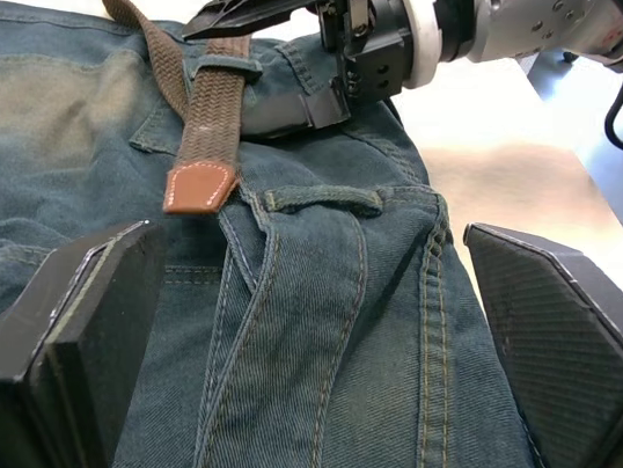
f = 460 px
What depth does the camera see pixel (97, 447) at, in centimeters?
6.7
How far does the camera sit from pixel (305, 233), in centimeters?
19.6
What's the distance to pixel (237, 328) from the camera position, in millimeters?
170
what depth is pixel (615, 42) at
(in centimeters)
26.4
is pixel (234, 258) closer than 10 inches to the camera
yes
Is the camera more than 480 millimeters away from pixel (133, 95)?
no
